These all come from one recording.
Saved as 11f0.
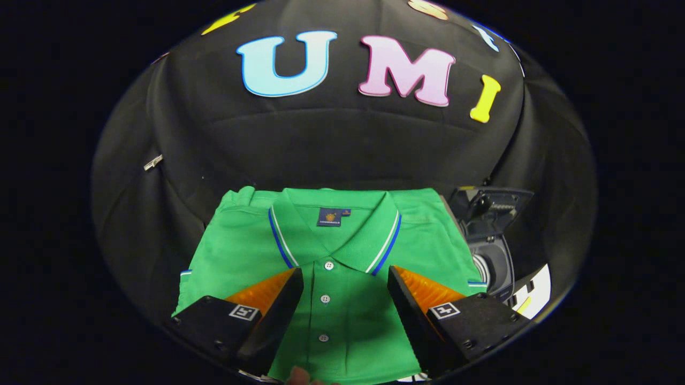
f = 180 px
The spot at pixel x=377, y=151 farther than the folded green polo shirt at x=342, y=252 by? Around 51 centimeters.
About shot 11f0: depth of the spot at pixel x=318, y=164 Around 70 centimeters.
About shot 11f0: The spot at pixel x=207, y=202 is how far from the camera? Around 76 centimeters.
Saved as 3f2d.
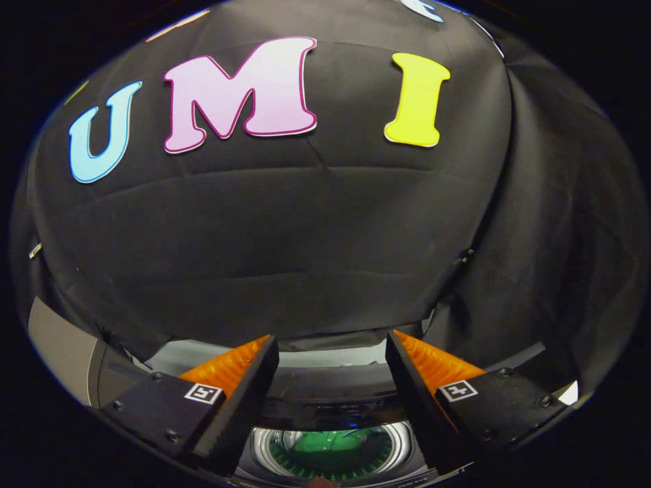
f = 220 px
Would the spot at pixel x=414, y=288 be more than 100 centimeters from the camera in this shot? No.
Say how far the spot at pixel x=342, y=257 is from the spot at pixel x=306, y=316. Around 32 centimeters.
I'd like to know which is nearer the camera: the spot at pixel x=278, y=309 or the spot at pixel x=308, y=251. The spot at pixel x=308, y=251.
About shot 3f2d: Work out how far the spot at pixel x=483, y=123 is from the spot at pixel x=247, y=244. Around 78 centimeters.
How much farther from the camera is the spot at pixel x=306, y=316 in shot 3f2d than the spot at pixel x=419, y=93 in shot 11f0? 28 centimeters.
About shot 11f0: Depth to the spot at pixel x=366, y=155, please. Around 70 centimeters.
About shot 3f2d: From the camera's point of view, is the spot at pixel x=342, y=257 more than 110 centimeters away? No.
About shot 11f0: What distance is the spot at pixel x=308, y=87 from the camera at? Around 45 centimeters.
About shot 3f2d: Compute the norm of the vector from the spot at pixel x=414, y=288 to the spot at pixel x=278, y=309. Around 51 centimeters.
